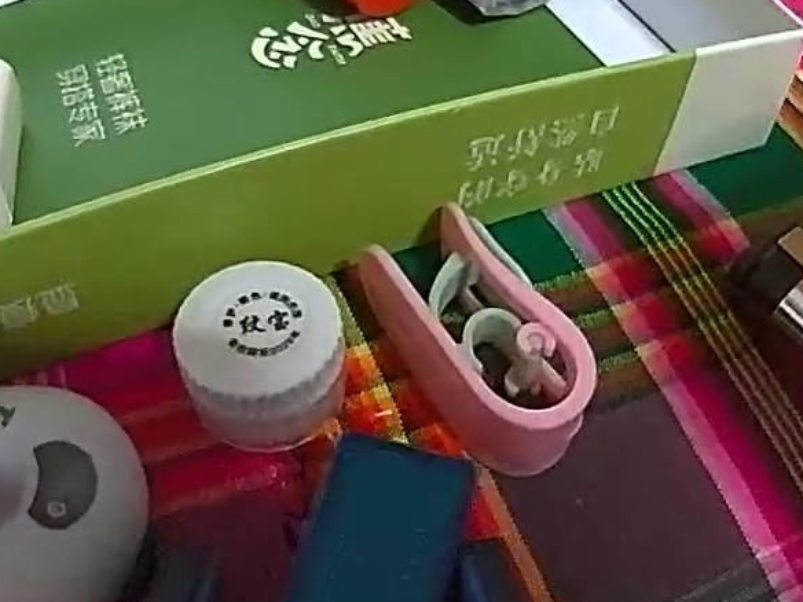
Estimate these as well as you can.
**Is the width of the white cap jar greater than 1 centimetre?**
Yes.

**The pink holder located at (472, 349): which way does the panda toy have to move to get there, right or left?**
Right.

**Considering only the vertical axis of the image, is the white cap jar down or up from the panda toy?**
Up.

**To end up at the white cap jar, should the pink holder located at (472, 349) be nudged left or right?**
Left.

